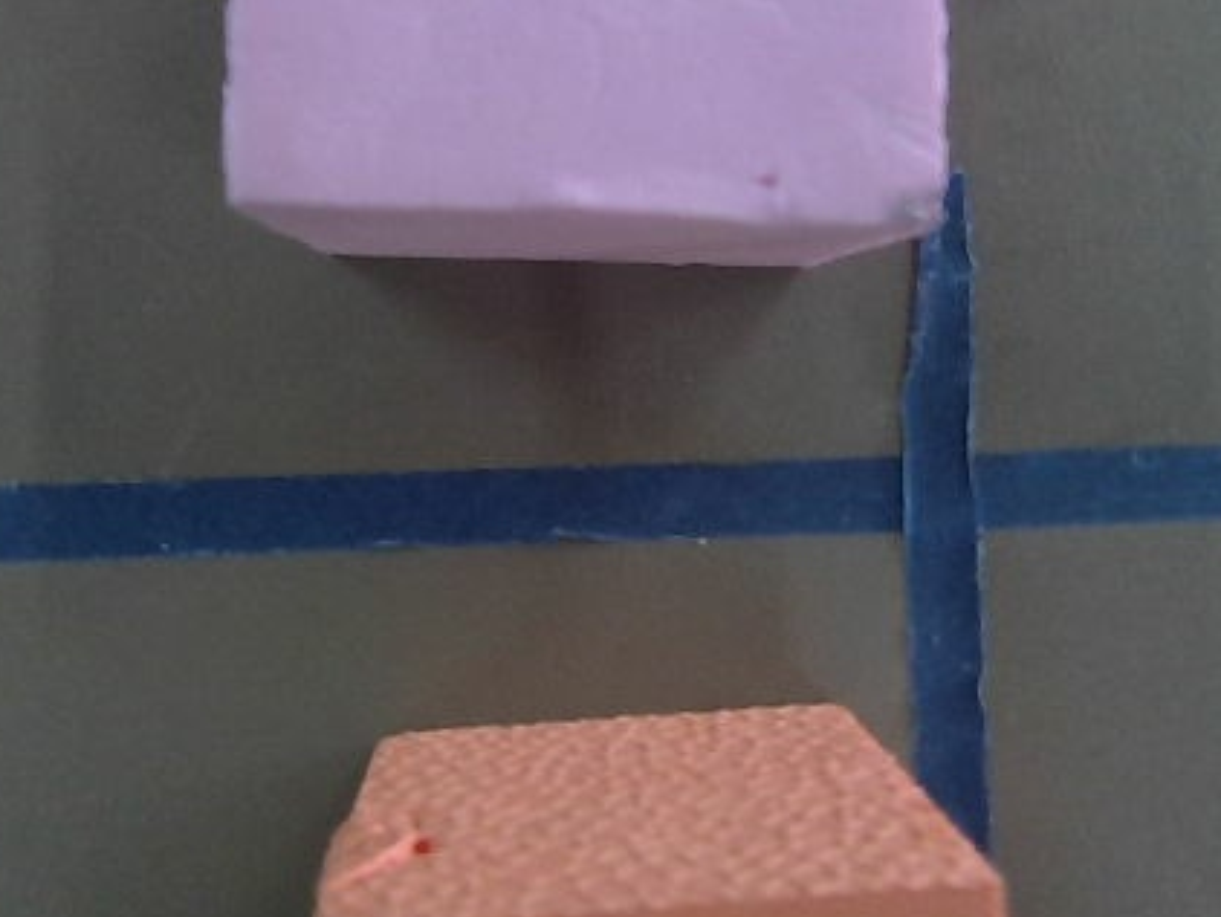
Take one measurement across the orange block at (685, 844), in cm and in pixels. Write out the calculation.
Real size: about 6.1 cm
Edge pixels: (331, 844), (970, 844)
Size in the image = 970 - 331 = 639 px
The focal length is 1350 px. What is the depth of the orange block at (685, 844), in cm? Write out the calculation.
Depth = focal length * real size / size in the image = 1350 * 6.1 / 639 = 12.9 cm
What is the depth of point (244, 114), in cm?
11.4
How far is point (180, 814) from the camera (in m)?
0.169
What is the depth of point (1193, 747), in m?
0.174
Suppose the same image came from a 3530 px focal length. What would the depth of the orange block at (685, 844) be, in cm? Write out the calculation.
Depth = focal length * real size / size in the image = 3530 * 6.1 / 639 = 33.7 cm
